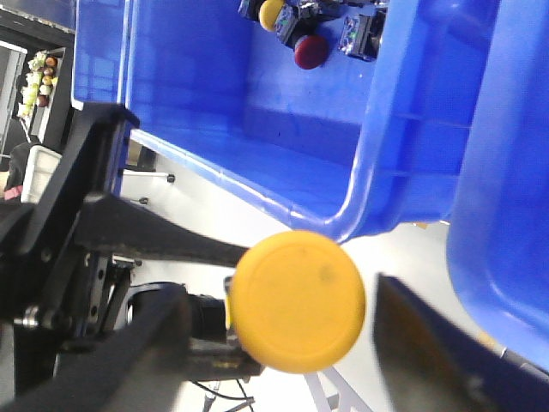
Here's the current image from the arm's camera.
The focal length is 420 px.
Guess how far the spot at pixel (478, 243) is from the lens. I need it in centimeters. 13.5 centimeters
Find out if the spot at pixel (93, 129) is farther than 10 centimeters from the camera Yes
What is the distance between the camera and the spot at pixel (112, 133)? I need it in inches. 7.1 inches
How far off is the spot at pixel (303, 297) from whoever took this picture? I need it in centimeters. 10.0 centimeters
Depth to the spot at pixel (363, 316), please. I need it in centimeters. 10.2 centimeters
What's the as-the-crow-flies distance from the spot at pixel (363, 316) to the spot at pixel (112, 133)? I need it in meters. 0.133 meters
